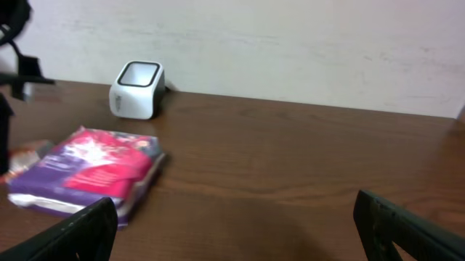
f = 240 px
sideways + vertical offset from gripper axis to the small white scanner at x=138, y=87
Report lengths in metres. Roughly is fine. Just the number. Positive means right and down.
(-0.18, 0.04)

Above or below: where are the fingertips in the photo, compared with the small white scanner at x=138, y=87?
below

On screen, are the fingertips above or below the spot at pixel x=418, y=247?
above

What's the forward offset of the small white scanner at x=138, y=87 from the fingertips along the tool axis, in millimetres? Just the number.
380

